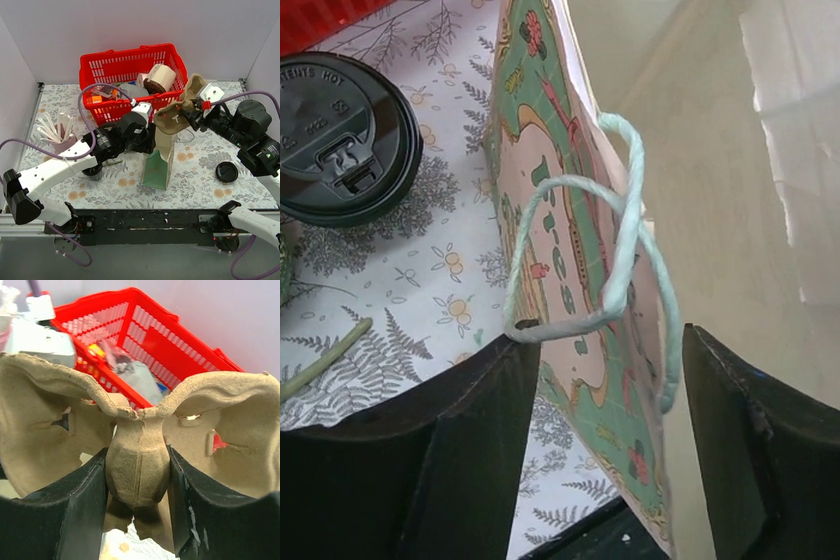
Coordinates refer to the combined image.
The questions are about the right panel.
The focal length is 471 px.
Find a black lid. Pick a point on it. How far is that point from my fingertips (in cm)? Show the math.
Where the fingertips would meet: at (610, 333), depth: about 14.9 cm
Black lid: at (325, 135), depth: about 23.8 cm
Ahead = object depth - fingertip depth = 23.8 - 14.9 = 8.9 cm
Right of the fingertips: about -14.7 cm
Down from the fingertips: about -9.1 cm
Straight-line distance = sqrt(ahead^2 + right^2 + down^2) = sqrt(8.9^2 + (-14.7)^2 + (-9.1)^2) = 19.4 cm
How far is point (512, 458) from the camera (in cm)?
11.7
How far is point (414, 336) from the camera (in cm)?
34.3
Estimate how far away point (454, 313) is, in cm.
35.1
